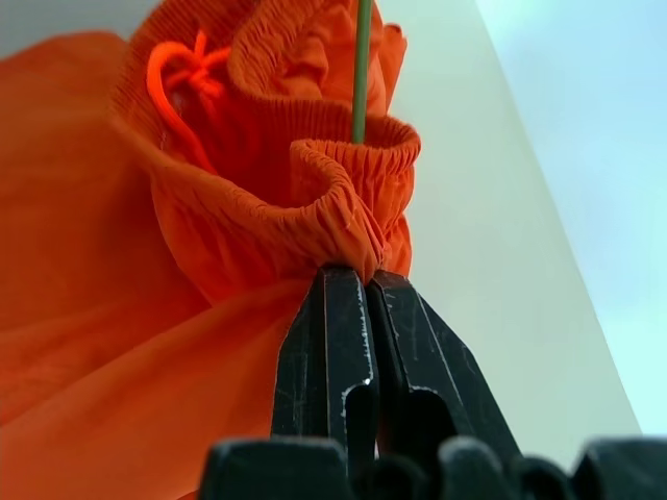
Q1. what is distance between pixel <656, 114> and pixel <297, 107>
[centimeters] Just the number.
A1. 52.6

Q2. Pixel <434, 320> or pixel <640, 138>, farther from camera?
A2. pixel <640, 138>

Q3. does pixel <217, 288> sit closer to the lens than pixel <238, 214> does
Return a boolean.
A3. False

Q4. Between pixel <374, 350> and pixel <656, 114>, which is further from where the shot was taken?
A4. pixel <656, 114>

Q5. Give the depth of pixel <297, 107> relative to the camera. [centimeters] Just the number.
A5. 12.6

